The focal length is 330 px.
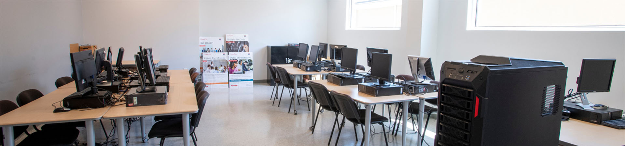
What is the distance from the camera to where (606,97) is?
11.8 ft

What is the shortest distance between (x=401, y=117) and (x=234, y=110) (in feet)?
9.02

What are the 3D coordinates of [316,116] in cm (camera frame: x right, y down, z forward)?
(6, 63, 482)

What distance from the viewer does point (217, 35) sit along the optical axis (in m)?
7.93

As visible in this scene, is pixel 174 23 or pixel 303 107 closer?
pixel 303 107

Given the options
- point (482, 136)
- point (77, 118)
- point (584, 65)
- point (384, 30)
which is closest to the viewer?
point (482, 136)

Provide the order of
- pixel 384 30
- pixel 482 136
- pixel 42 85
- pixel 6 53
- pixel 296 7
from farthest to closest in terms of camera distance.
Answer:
pixel 296 7, pixel 384 30, pixel 42 85, pixel 6 53, pixel 482 136

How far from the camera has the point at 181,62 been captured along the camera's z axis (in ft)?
24.5

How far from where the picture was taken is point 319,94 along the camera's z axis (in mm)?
4012

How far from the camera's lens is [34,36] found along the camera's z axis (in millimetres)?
4387

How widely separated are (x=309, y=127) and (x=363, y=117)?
123 centimetres

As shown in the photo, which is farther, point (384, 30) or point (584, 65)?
point (384, 30)

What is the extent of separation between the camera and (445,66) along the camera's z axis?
1647 mm

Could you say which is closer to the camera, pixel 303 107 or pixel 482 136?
pixel 482 136

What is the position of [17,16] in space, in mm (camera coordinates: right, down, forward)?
(-3555, -685, 4012)

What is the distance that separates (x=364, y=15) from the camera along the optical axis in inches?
300

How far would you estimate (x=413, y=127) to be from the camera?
4.62 m

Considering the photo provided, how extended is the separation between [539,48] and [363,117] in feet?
7.97

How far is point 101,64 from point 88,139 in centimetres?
167

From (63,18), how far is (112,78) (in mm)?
2530

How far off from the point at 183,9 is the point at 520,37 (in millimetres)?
6333

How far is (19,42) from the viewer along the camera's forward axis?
4.06m

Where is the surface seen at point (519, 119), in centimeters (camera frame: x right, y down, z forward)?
(102, 23, 164)
